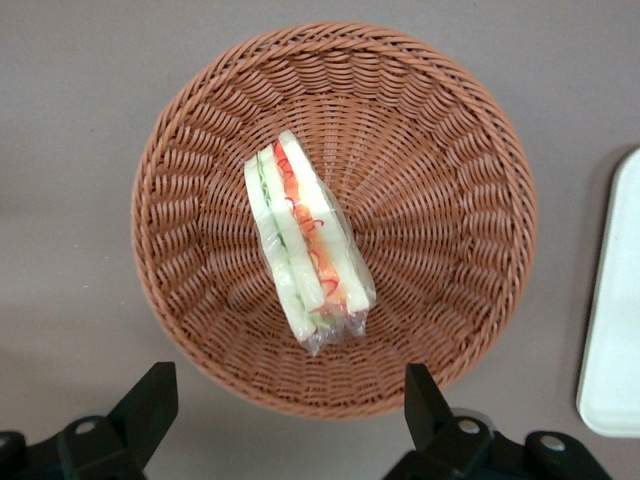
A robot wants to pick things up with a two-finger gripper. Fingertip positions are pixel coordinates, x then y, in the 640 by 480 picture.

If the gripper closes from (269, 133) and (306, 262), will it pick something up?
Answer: No

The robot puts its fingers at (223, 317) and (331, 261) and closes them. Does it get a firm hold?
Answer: No

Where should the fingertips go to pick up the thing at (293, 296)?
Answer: [[250, 264], [355, 205]]

